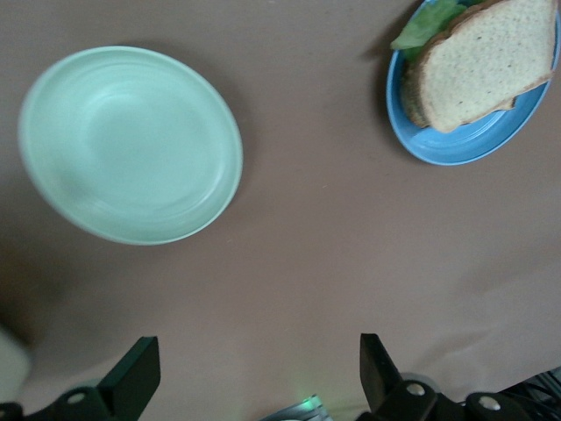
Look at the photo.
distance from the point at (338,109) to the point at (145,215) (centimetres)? 24.6 centimetres.
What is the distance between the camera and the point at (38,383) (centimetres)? 47.0 centimetres.
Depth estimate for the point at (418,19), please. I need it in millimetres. 320 millimetres.
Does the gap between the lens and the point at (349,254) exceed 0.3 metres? Yes.
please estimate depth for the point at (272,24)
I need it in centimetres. 32.7 centimetres.
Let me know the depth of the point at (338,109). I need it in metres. 0.377 metres.
